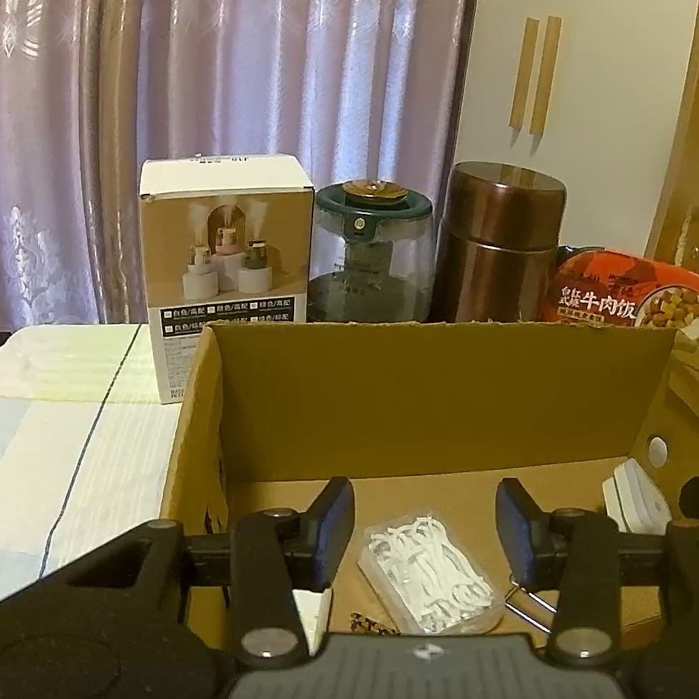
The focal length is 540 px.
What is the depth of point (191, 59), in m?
1.016
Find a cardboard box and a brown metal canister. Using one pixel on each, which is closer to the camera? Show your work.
Cardboard box: at (216, 212), depth ≈ 35.2 cm
Brown metal canister: at (499, 234), depth ≈ 45.2 cm
Compare the depths: 35.2 < 45.2
Closer: cardboard box
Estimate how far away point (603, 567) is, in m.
0.079
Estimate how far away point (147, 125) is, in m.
1.053
